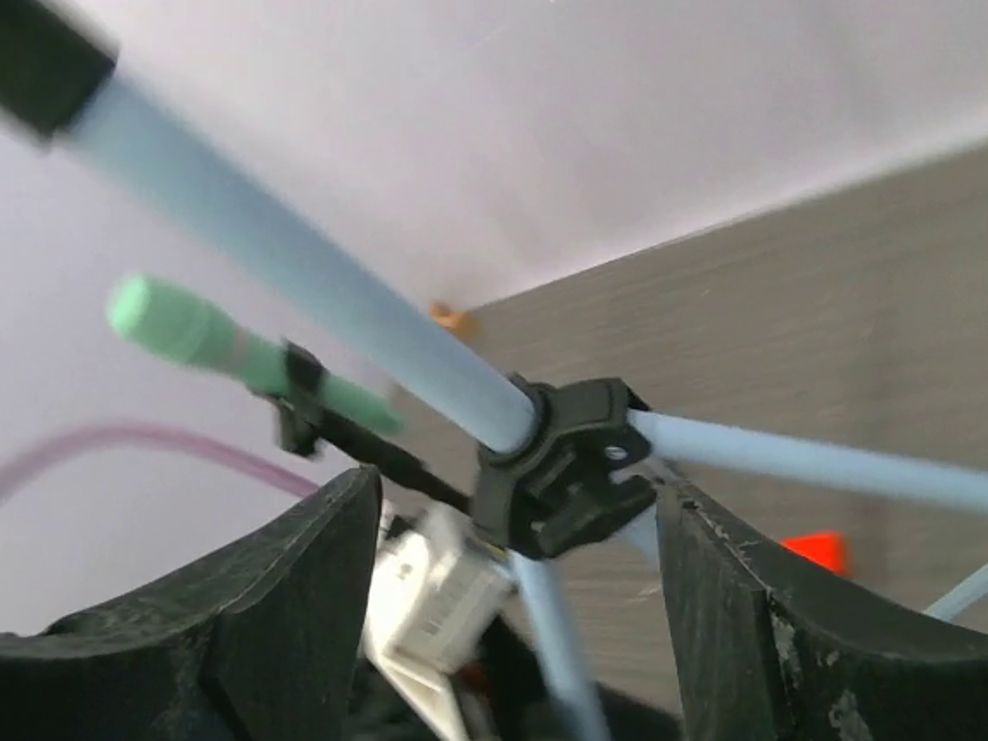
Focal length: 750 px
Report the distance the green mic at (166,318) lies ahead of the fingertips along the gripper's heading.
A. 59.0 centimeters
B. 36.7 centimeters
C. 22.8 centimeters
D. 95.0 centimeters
C
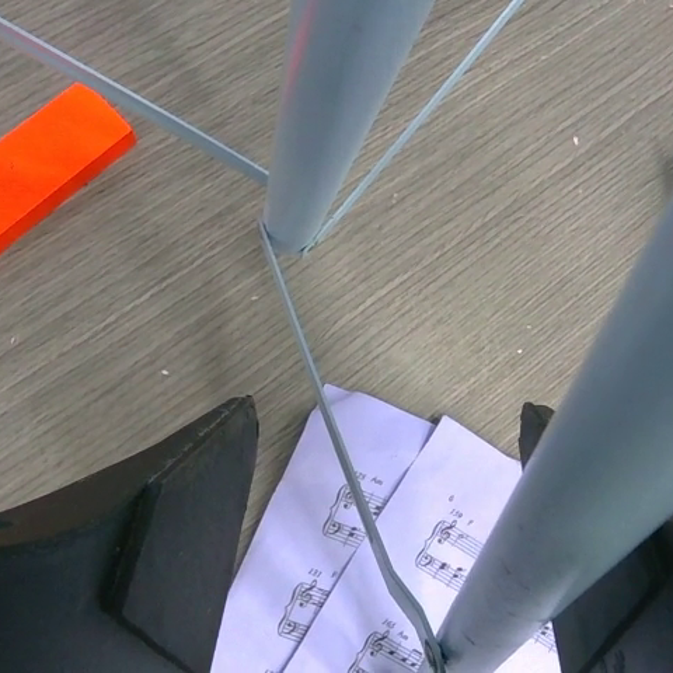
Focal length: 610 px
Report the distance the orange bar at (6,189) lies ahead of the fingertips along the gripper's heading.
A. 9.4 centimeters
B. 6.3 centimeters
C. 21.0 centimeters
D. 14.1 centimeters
A
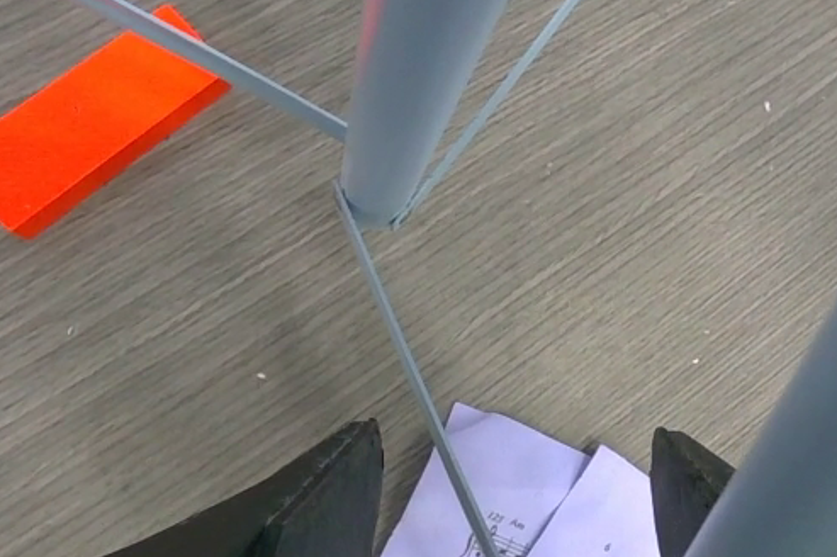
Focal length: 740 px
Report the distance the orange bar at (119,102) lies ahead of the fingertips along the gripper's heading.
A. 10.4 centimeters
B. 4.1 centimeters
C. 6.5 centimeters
A
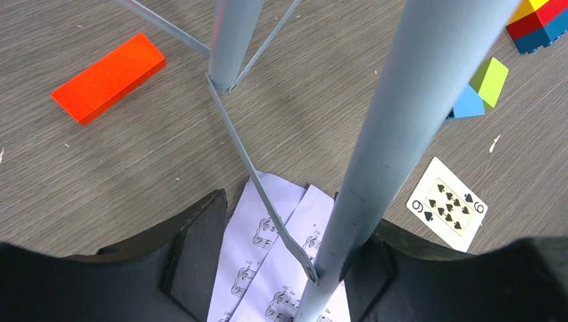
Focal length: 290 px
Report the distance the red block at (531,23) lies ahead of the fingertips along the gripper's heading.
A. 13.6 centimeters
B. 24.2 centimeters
B
